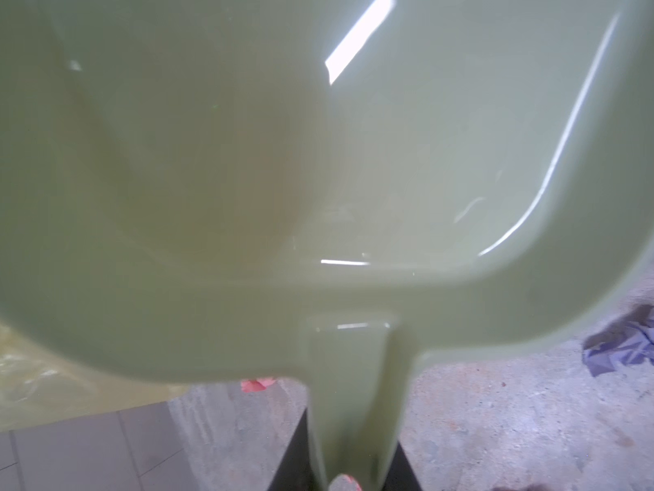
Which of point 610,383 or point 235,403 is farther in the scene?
point 235,403

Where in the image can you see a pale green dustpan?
[341, 170]

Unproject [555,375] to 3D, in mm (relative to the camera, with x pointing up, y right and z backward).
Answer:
(-114, 215, -243)

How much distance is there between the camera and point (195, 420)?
0.460 m

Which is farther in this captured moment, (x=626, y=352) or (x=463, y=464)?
(x=463, y=464)

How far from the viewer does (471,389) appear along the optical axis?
0.897ft

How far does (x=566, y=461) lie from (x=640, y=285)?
162 mm

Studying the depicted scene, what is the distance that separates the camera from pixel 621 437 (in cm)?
21.8

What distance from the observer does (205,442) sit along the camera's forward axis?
44.6 centimetres

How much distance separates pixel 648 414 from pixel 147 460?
665mm

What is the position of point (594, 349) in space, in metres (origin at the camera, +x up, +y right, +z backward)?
(-0.087, 0.240, -0.232)

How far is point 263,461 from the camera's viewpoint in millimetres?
389

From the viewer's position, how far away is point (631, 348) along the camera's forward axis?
0.220 m

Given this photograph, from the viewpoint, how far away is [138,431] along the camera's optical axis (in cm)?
48.0

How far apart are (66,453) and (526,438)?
0.619 meters

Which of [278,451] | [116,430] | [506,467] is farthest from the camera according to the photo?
[116,430]

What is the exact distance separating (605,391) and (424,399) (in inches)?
6.28

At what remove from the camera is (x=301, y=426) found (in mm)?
69
